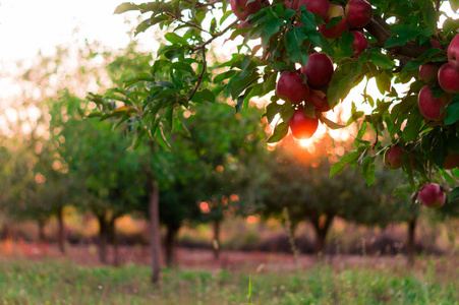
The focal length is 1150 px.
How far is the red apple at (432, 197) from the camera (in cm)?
323.0
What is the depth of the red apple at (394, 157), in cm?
298.0
